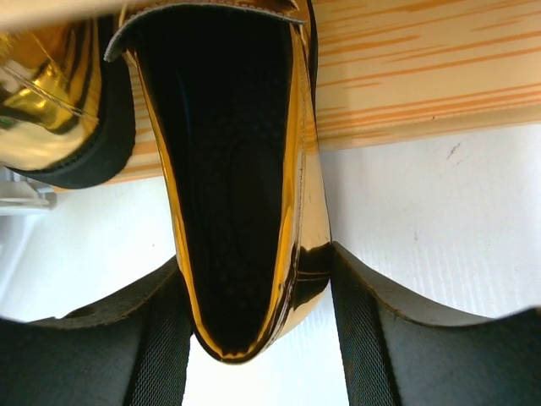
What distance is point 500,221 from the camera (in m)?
0.191

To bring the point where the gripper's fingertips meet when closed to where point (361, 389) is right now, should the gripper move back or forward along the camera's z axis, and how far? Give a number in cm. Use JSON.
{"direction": "back", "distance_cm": 5.0}

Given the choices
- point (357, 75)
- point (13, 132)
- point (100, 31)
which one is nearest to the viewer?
point (13, 132)

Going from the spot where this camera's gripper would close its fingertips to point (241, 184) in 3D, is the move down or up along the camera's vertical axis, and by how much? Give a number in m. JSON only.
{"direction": "up", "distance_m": 0.030}

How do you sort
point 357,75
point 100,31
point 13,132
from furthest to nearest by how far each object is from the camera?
point 357,75 > point 100,31 > point 13,132

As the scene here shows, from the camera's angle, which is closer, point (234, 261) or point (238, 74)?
point (234, 261)

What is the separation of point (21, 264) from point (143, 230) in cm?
9.2

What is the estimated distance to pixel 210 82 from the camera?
16.8 cm

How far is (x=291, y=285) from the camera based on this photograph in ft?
0.354

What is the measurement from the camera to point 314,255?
5.24 inches

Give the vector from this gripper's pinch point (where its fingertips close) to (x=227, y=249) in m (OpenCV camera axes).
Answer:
(-0.017, 0.000, 0.003)

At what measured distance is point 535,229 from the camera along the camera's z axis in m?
0.188

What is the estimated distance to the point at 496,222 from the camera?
191mm

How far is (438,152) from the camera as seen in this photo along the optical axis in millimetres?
198

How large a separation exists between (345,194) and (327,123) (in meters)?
0.044

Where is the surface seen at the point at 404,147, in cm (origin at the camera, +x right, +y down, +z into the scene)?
(8.2, -3.4, 20.1)

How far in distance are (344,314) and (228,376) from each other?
119mm

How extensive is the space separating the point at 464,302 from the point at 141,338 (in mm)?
184

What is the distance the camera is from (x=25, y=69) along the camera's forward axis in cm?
13.1

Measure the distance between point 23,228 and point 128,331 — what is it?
0.210 m

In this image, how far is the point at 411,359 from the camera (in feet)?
0.210

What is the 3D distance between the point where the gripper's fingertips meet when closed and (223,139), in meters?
0.061

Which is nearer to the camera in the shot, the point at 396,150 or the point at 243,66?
the point at 243,66

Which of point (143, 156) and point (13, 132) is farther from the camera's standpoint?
point (143, 156)

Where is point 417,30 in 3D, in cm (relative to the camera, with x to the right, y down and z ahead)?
(8.4, -9.9, 18.7)

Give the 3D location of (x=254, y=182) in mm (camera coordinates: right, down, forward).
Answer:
(-8, -11, 165)

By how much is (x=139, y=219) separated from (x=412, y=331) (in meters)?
0.192
